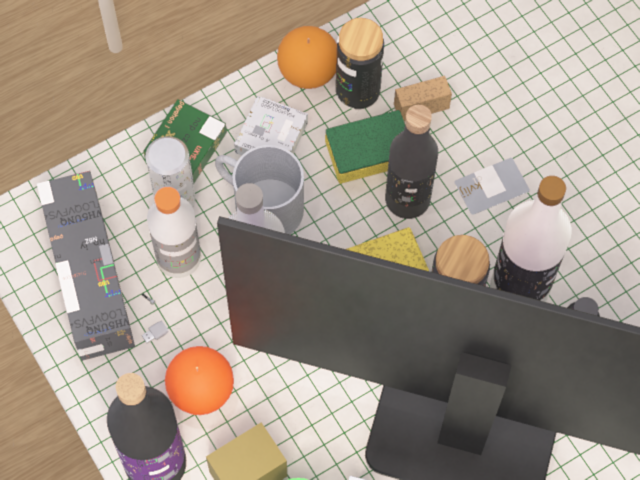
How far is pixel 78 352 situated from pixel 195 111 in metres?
0.36

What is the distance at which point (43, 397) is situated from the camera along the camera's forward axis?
293.9cm

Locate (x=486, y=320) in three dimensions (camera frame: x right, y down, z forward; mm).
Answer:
(168, 81, 1610)

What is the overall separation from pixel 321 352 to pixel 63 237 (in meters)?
0.38

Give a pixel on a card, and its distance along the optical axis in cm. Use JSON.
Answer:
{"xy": [491, 186], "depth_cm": 209.3}

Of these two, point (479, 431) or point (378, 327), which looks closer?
point (378, 327)

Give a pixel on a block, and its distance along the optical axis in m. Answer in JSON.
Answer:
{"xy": [248, 458], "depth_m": 1.874}

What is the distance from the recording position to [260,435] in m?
1.89

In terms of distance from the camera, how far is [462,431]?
1.88m

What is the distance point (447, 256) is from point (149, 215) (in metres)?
0.36

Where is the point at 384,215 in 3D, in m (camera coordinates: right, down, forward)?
(0.084, -0.032, 2.076)

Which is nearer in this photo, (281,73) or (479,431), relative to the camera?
(479,431)

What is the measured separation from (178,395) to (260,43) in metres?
1.45

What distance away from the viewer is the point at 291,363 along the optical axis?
6.549 ft

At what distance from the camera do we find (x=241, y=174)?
203.2cm

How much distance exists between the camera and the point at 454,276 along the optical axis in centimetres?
188.0

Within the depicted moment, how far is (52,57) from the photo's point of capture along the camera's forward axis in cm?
322.0

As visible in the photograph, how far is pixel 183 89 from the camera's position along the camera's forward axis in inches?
125.71

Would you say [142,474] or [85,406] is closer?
[142,474]
